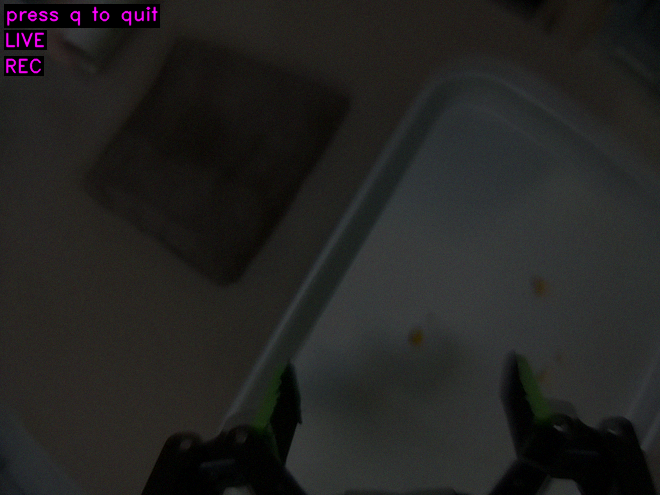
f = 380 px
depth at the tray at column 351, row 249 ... 9 inches
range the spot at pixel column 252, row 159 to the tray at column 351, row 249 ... 4 inches
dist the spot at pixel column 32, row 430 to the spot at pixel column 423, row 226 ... 16 inches
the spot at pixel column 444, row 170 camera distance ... 10 inches
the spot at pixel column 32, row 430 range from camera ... 10 inches
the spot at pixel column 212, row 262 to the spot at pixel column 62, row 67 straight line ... 12 inches
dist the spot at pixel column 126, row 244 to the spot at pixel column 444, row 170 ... 9 inches
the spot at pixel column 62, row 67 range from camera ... 12 inches
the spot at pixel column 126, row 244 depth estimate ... 10 inches
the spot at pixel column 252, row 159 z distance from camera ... 10 inches
